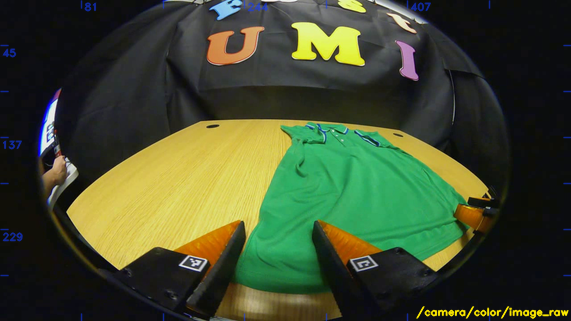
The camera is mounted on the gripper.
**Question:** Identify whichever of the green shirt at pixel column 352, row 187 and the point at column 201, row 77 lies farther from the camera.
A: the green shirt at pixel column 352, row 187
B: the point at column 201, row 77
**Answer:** B

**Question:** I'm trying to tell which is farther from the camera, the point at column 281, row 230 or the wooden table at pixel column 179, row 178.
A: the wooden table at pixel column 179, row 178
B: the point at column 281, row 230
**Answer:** A

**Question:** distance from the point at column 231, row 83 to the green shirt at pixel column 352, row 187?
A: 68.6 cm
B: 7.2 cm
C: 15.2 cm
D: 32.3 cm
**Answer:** A

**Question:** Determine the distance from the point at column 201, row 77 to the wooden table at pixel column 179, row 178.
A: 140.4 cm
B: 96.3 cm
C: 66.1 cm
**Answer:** C

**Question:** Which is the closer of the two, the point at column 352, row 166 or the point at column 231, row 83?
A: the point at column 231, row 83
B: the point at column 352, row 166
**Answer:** B

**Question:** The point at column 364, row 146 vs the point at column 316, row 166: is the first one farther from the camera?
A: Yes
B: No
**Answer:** A

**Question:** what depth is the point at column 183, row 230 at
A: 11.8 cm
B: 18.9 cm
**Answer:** A

